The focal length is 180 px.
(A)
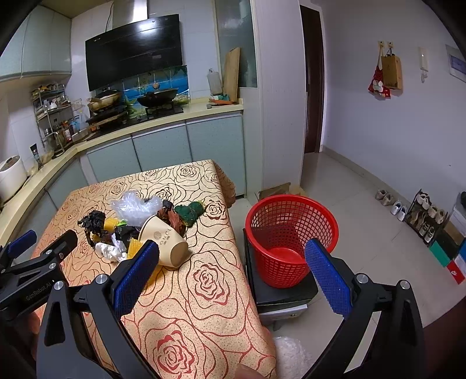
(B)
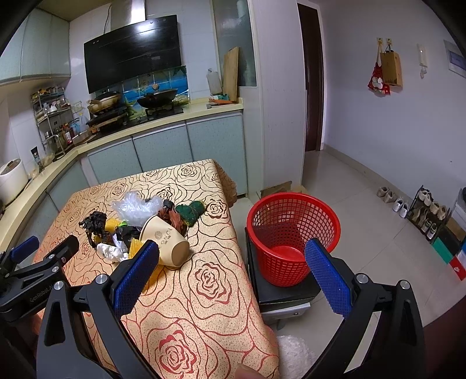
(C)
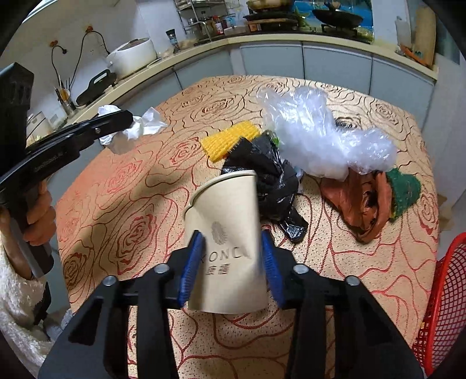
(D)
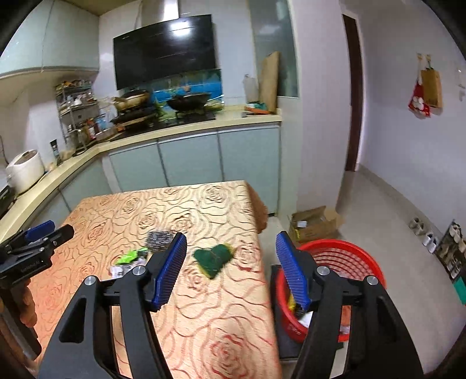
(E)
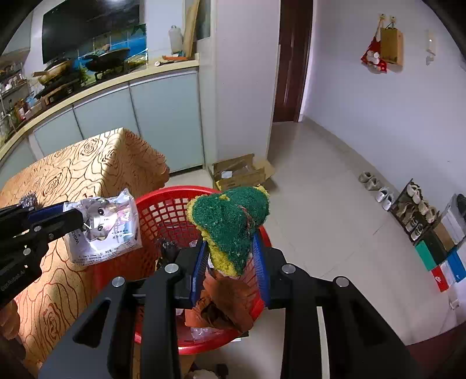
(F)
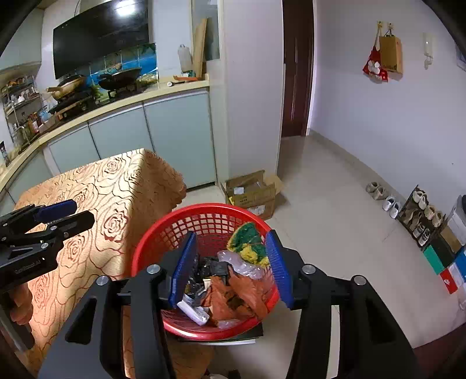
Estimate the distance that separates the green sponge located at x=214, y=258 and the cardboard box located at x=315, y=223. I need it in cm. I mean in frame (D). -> 89.4
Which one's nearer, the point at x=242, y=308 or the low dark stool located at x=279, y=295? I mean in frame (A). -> point at x=242, y=308
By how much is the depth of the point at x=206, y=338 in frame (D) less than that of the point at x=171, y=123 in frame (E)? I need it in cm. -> 78.5
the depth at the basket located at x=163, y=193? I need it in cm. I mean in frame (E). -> 23.5
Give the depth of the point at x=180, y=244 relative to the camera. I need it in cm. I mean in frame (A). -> 27.7
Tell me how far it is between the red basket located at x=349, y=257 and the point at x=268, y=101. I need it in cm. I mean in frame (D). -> 98.7
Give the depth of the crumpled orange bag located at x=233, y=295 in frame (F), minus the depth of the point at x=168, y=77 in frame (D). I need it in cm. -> -104.8
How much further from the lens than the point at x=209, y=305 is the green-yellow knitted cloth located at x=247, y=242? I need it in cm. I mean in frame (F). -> 5.5
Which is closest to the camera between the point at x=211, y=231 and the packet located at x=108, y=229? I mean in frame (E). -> point at x=211, y=231
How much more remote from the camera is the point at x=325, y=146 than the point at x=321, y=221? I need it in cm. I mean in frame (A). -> 178.8
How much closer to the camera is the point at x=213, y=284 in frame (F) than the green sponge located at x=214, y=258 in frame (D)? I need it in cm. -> 9.2
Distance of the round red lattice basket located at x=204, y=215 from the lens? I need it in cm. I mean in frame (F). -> 29.6
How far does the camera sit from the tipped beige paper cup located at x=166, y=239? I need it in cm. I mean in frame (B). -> 28.6
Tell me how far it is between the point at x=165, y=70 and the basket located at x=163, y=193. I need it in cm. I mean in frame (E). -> 84.4
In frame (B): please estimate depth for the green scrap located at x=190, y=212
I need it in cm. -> 37.5
